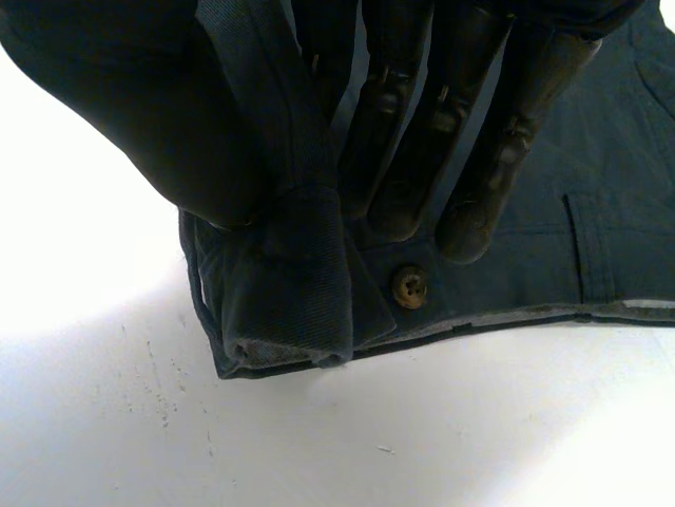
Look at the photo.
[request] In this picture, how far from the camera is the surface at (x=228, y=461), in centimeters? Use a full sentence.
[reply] From the lens, the surface at (x=228, y=461) is about 14.3 cm away.
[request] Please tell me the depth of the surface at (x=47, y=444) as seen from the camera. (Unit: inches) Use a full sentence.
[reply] The surface at (x=47, y=444) sits 5.2 in from the camera.
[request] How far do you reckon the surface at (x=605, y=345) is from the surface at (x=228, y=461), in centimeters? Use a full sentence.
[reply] The straight-line distance between the surface at (x=605, y=345) and the surface at (x=228, y=461) is 18.8 cm.
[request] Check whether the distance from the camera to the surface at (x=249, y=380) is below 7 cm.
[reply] No
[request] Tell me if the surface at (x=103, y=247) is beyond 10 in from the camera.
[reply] No
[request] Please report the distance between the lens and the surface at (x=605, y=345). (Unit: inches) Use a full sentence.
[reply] Measured from the camera, the surface at (x=605, y=345) is 8.2 in away.
